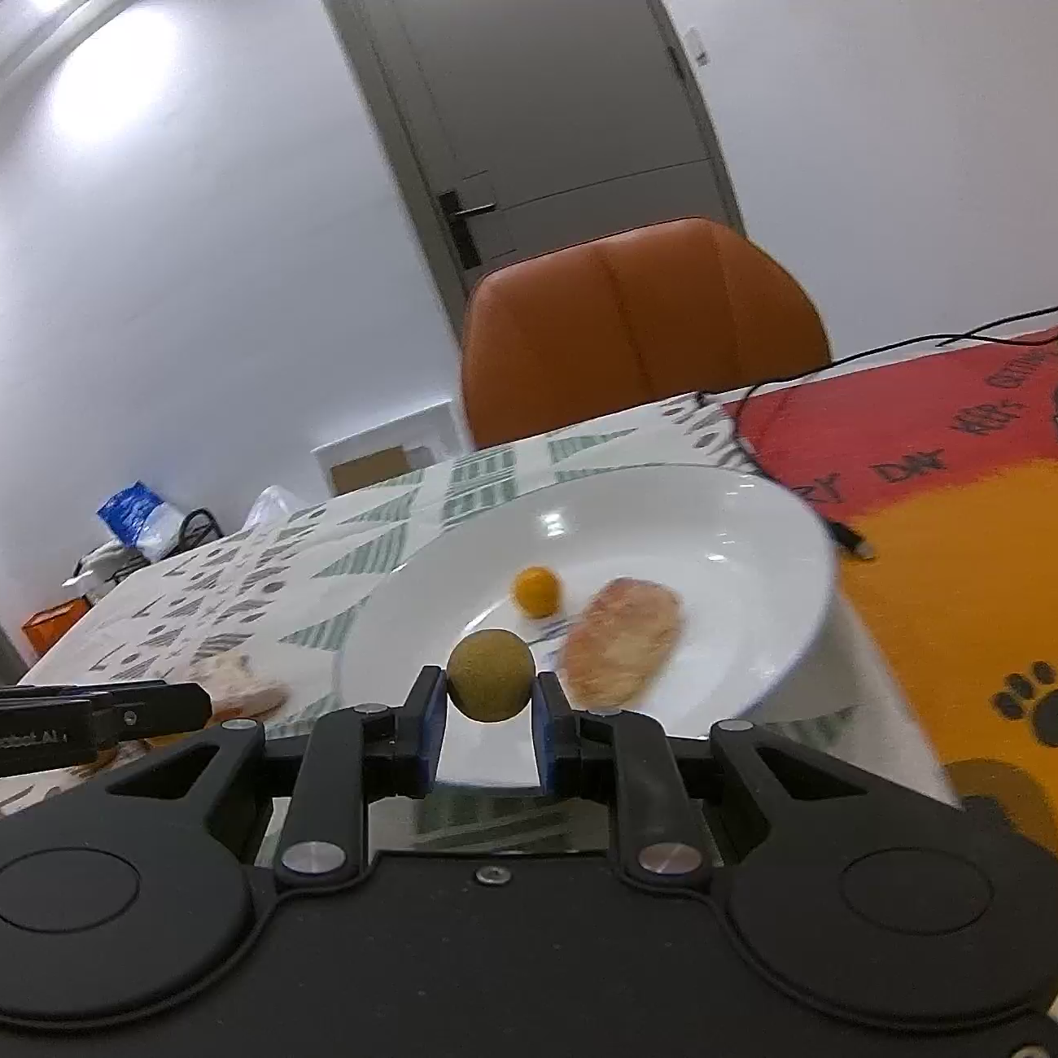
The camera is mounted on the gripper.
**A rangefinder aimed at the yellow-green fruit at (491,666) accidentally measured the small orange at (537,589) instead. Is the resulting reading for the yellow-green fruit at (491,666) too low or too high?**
Too high

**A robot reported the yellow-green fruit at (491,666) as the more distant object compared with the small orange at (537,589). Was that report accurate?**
No

